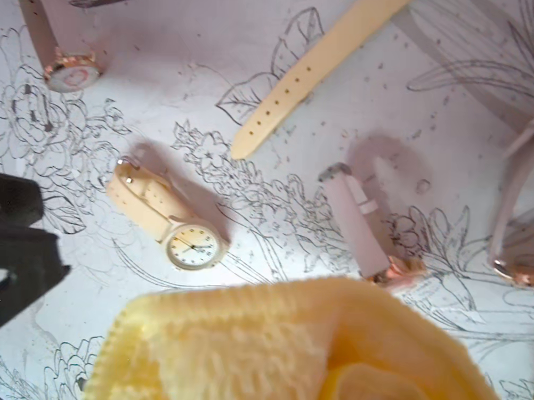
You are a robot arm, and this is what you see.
Check the length of the cream watch seen at (x=194, y=239). A rough figure will do. Reply in plain English.
I'd put the cream watch seen at (x=194, y=239) at 0.07 m.
